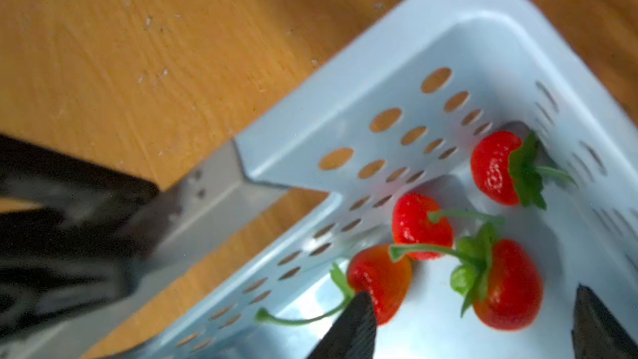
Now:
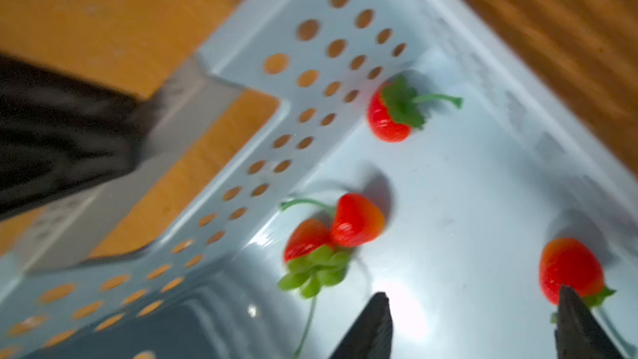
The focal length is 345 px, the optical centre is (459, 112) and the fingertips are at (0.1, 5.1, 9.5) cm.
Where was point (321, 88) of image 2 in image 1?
[383, 176]
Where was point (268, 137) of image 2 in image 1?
[310, 230]
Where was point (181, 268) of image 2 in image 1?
[185, 355]
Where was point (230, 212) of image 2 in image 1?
[251, 299]
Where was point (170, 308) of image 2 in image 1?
out of view
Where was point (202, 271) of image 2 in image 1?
[211, 349]
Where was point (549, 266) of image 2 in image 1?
out of view
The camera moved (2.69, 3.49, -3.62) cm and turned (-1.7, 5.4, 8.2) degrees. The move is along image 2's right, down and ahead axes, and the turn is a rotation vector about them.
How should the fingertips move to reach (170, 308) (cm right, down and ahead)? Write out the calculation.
In image 1: out of view, so can't triangulate
Depth ≈ 17.1 cm
Right of the camera ≈ -14.4 cm
Down from the camera ≈ 9.1 cm
Offset = (right, down, depth) − fingertips = (-14.4, 9.1, 17.1) − (0.1, 5.1, 9.5) = (-14.5, 4.0, 7.6) cm
Between the fingers? no
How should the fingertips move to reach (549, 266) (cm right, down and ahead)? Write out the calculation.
In image 1: out of view, so can't triangulate
Depth ≈ 14.3 cm
Right of the camera ≈ 3.7 cm
Down from the camera ≈ 5.9 cm
Offset = (right, down, depth) − fingertips = (3.7, 5.9, 14.3) − (0.1, 5.1, 9.5) = (3.6, 0.8, 4.8) cm
Between the fingers? no
